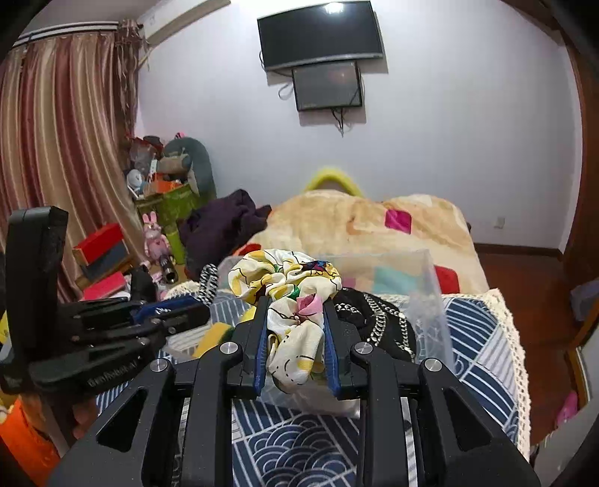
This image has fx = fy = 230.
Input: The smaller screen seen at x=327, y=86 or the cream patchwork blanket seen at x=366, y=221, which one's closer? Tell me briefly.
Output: The nearer one is the cream patchwork blanket.
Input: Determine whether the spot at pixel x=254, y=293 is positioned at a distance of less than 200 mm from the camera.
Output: yes
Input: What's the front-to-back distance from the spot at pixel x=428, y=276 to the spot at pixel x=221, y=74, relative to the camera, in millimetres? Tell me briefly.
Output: It's 1032 mm deeper.
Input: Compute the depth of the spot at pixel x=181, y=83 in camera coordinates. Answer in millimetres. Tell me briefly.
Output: 1315 mm from the camera.
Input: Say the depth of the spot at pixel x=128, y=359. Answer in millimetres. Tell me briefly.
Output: 89 mm from the camera.
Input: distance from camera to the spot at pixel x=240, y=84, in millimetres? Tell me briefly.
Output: 1243 mm, roughly.
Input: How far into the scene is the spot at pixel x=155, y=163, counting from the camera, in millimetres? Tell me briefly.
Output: Close to 1463 mm.
